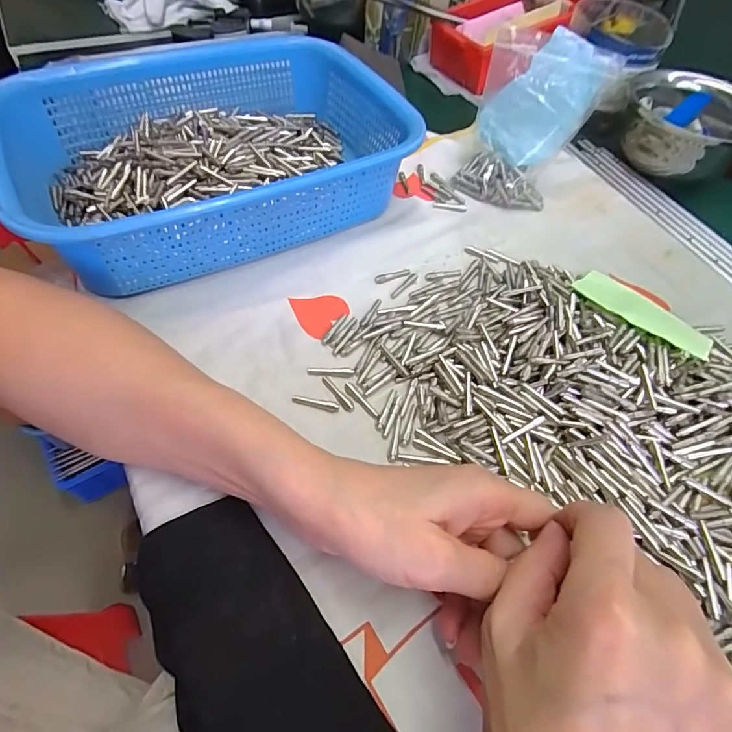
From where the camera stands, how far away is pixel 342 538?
7.06 inches

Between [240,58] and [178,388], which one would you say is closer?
[178,388]

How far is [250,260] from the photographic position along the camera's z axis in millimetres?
336

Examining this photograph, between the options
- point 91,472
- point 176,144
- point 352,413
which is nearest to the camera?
point 352,413

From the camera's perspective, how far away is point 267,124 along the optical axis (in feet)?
1.346

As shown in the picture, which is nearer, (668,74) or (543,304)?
(543,304)

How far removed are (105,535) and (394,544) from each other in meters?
0.960

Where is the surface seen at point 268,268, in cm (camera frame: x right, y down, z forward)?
(-7.4, -7.3, 33.8)

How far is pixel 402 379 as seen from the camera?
11.36 inches

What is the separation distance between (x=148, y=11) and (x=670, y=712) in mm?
760

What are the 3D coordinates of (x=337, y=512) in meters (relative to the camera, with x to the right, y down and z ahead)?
(-0.011, 0.059, 0.180)

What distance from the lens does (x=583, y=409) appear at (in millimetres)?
272

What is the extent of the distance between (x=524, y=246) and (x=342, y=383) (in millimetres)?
200

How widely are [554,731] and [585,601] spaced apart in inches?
1.45

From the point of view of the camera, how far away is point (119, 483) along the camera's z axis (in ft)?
2.987

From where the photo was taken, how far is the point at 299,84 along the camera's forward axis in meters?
0.422

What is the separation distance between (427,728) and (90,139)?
0.464 m

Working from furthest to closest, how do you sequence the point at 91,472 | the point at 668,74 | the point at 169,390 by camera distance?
the point at 91,472
the point at 668,74
the point at 169,390

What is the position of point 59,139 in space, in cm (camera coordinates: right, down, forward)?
(-24.7, -18.3, 36.1)

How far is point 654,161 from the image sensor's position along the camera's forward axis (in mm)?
420

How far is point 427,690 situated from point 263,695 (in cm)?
7.2

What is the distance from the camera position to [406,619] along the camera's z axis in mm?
213
